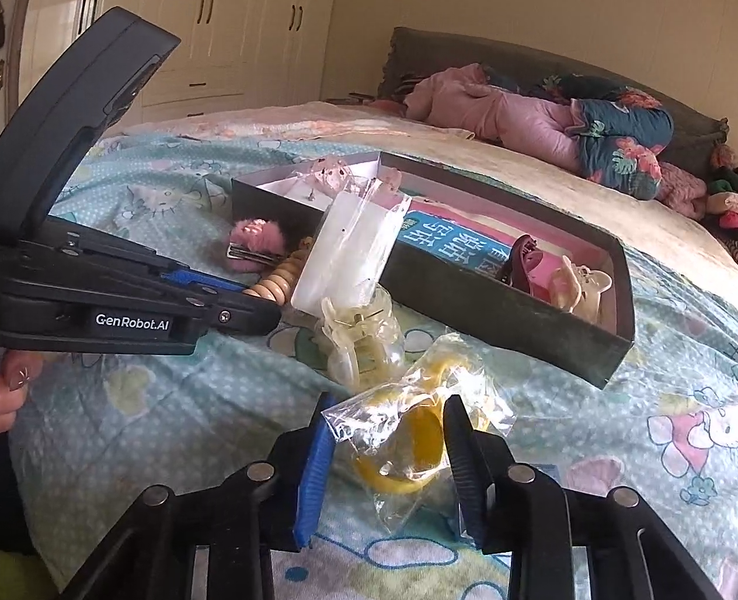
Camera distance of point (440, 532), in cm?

10.5 cm

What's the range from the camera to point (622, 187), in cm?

94.4 cm

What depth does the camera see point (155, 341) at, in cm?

10.0 cm

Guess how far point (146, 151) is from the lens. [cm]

49.2 cm

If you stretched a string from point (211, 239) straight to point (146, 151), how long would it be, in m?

0.420 m

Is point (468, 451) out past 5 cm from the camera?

Yes

